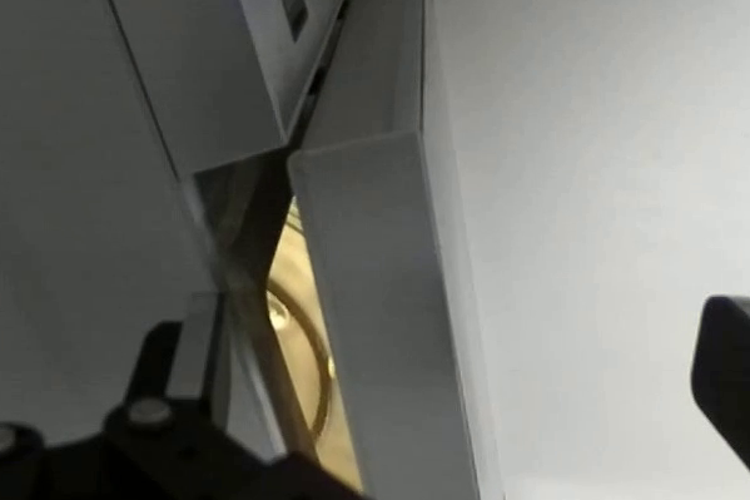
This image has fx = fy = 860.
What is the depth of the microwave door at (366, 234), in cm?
16.9
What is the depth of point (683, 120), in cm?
40.7
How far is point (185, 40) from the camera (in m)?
0.16
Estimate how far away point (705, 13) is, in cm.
38.3
